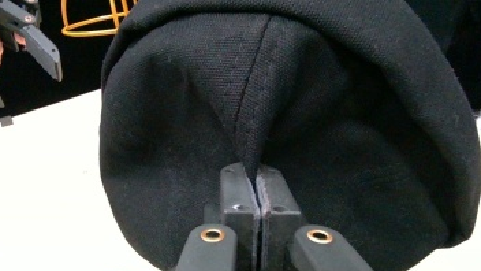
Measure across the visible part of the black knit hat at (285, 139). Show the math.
Real span ≈ 14.9 cm
Edges: (101, 139), (477, 139)
Span in pixels = 477 − 101 = 376 px
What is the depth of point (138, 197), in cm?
14.4
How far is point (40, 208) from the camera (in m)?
0.366
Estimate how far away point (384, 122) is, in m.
0.110
